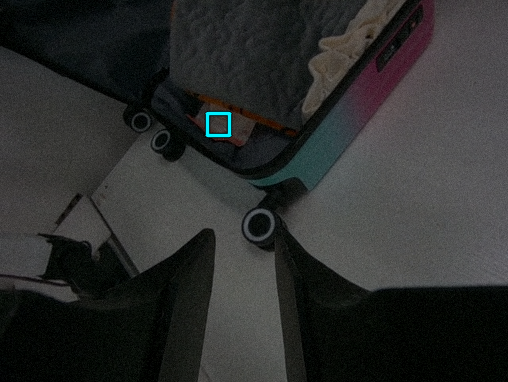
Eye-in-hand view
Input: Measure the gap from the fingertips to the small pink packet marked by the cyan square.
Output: approx. 0.447 m
